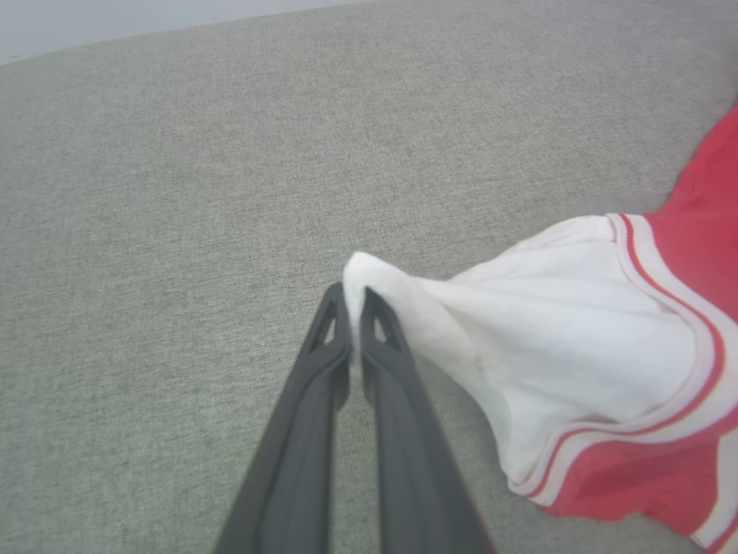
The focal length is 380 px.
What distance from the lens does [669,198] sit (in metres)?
0.19

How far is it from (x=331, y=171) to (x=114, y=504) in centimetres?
17.9

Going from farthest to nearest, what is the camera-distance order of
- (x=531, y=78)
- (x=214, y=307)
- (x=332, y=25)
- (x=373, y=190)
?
(x=332, y=25), (x=531, y=78), (x=373, y=190), (x=214, y=307)

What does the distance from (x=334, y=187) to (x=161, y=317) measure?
0.11 meters

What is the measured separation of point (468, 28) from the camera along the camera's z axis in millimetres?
301

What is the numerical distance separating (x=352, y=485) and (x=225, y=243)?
0.13m

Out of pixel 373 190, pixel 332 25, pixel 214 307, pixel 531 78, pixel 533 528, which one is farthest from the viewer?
pixel 332 25

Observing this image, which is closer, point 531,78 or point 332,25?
point 531,78

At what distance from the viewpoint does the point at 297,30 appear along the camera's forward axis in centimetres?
31.4

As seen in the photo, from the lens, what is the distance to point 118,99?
268mm

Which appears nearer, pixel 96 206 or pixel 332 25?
pixel 96 206

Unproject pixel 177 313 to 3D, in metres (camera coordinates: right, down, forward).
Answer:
(-0.087, 0.017, 0.173)

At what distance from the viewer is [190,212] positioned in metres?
0.20

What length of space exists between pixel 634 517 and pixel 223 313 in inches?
7.30

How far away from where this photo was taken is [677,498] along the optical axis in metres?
0.13

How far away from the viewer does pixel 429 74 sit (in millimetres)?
262

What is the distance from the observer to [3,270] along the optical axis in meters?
0.19

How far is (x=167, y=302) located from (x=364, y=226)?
101 mm

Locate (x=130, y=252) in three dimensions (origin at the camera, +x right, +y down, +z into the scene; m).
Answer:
(-0.121, -0.013, 0.190)

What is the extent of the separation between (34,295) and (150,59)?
0.750 ft

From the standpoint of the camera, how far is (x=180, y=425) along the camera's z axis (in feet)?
0.50

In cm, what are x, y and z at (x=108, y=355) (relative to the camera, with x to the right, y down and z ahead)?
(-11.4, 3.4, 16.5)

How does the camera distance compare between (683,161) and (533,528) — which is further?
(683,161)
